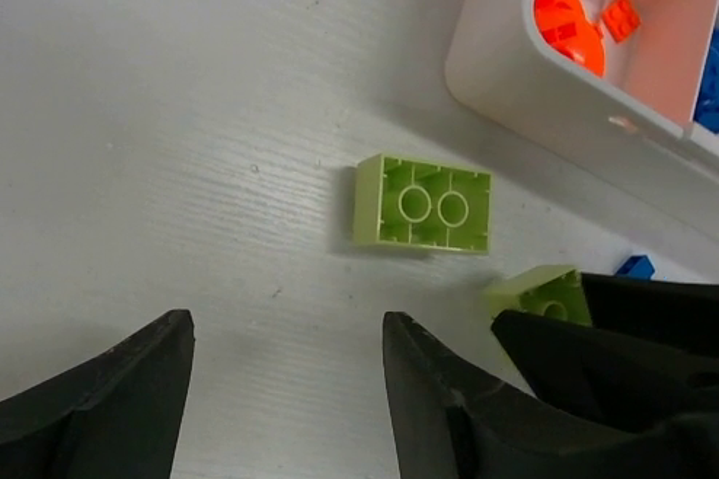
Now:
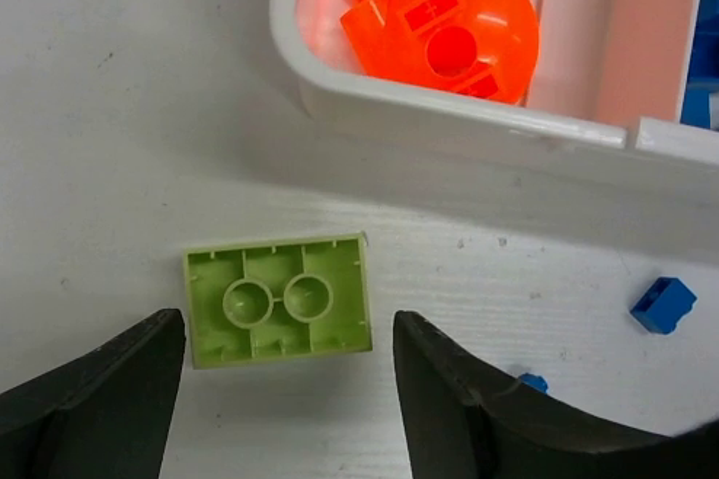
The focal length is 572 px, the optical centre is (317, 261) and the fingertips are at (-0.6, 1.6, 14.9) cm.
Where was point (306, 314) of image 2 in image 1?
[450, 220]
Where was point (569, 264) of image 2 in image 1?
[585, 234]
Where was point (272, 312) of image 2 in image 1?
[429, 214]
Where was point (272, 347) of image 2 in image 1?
[423, 239]
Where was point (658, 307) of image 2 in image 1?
[635, 272]
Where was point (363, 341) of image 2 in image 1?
[483, 248]
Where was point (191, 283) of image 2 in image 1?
[383, 179]
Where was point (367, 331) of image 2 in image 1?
[487, 241]
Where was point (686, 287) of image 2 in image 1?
[650, 263]
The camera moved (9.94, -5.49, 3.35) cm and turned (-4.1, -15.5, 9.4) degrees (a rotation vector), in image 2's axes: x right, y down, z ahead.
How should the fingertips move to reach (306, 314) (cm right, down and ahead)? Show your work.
In image 1: (450, 220)
Lens distortion: small
With the camera's turn undone = (450, 220) rotated by (4.1, 15.5, -9.4) degrees = (617, 134)
Shift in x = 617 - 306 = 311 px
Pixels from centre = 617 - 317 = 300 px
Depth = (focal length · move right - pixels from centre · move ahead) / shift = (572 · 9.94 - 300 · 3.35) / 311 = (5685.68 - 1005) / 311 = 4680.68 / 311 = 15.1 cm
Right of the camera = (x - centre x) · depth / focal length = (306 - 317) · 15.1 / 572 = -0.3 cm
Down from the camera = (y - centre y) · depth / focal length = (314 - 261) · 15.1 / 572 = 1.4 cm
Offset = (right, down, depth) - fingertips = (-0.3, 1.4, 15.1) - (-0.6, 1.6, 14.9) = (0.3, -0.2, 0.2) cm
Between the fingers? yes
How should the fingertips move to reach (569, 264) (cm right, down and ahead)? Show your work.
In image 1: (585, 234)
Lens distortion: small
With the camera's turn undone = (585, 234) rotated by (4.1, 15.5, -9.4) degrees = (797, 117)
Shift in x = 797 - 569 = 228 px
Pixels from centre = 797 - 317 = 480 px
Depth = (focal length · move right - pixels from centre · move ahead) / shift = (572 · 9.94 - 480 · 3.35) / 228 = (5685.68 - 1608) / 228 = 4077.68 / 228 = 17.9 cm
Right of the camera = (x - centre x) · depth / focal length = (569 - 317) · 17.9 / 572 = 7.9 cm
Down from the camera = (y - centre y) · depth / focal length = (264 - 261) · 17.9 / 572 = 0.1 cm
Offset = (right, down, depth) - fingertips = (7.9, 0.1, 17.9) - (-0.6, 1.6, 14.9) = (8.5, -1.5, 3.0) cm
Between the fingers? no
